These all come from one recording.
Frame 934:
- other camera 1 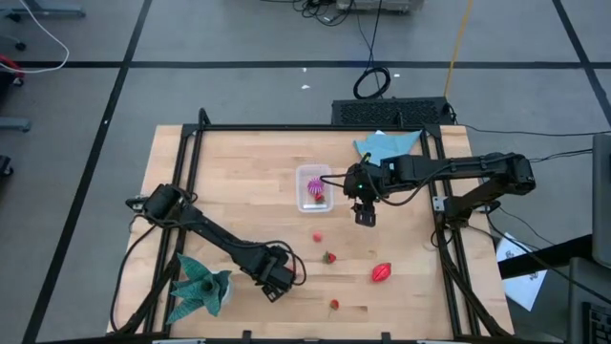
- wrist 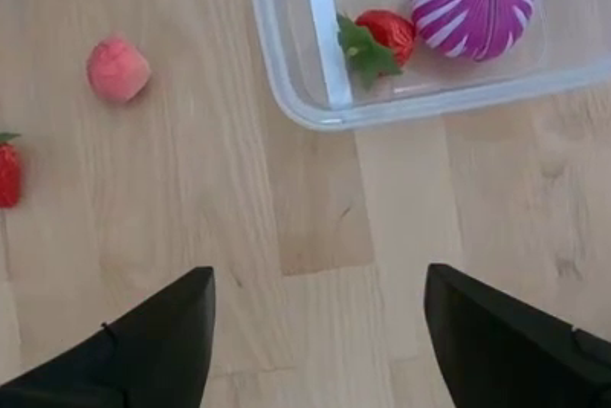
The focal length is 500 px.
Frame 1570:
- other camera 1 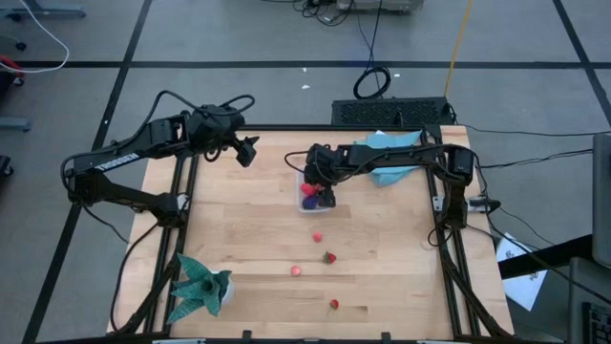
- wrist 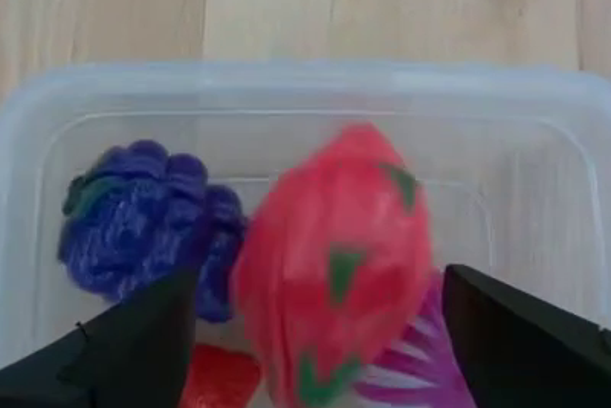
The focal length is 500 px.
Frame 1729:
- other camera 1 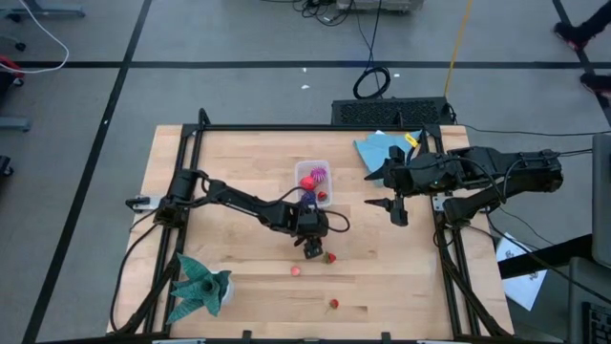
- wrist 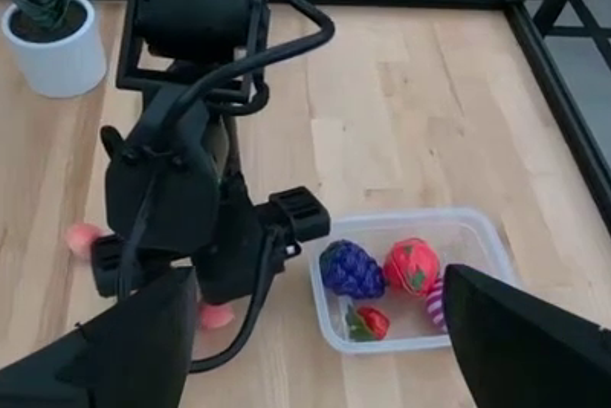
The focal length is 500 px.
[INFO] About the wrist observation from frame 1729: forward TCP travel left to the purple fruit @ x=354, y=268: 28.0 cm
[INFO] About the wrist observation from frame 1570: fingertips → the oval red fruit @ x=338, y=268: 0.7 cm
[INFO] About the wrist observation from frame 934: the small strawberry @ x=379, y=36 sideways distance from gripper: 4.1 cm to the right
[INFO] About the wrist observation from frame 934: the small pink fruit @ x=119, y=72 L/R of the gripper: Left
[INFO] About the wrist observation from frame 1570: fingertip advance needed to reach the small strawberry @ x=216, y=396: 1.2 cm
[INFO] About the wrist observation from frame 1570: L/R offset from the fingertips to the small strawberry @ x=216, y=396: 2.6 cm to the left
